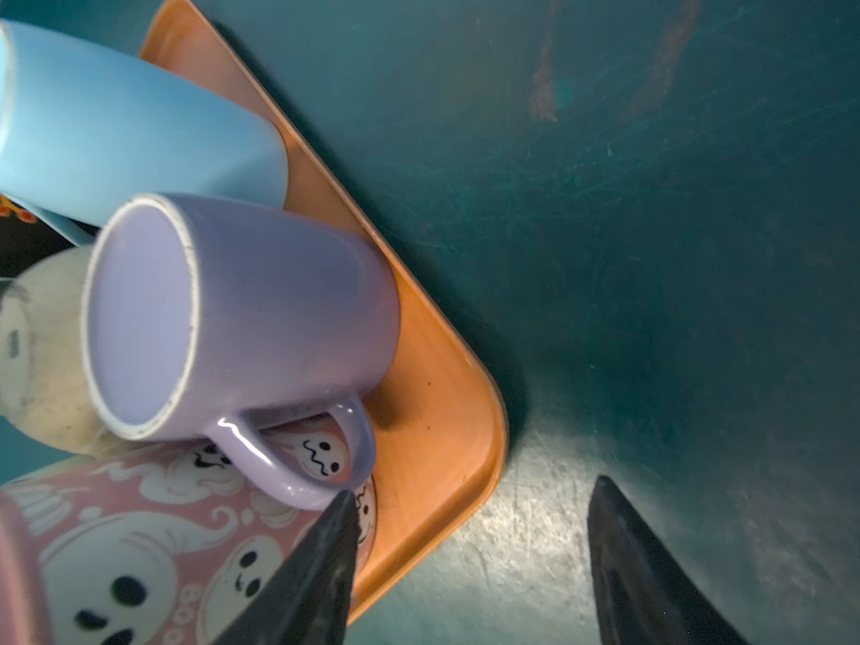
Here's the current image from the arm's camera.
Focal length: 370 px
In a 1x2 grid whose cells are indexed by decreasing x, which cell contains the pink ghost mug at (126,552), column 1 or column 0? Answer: column 1
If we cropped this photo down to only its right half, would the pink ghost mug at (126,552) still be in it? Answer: no
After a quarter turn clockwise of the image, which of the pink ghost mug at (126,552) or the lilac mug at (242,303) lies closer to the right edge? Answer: the lilac mug
